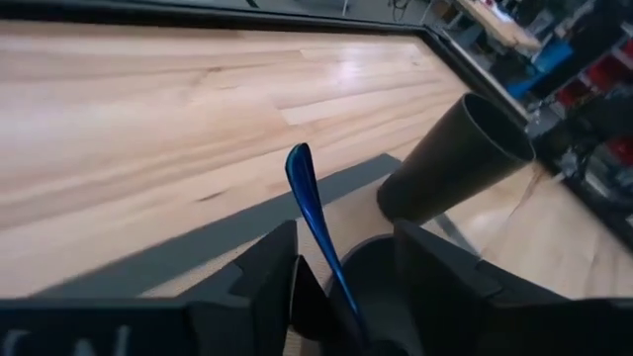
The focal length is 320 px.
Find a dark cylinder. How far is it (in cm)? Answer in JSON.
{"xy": [473, 149], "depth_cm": 24.1}
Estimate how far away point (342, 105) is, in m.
0.410
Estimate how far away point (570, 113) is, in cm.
60.0
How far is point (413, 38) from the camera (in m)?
0.704
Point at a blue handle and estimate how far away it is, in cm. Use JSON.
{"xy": [300, 168], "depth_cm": 13.7}
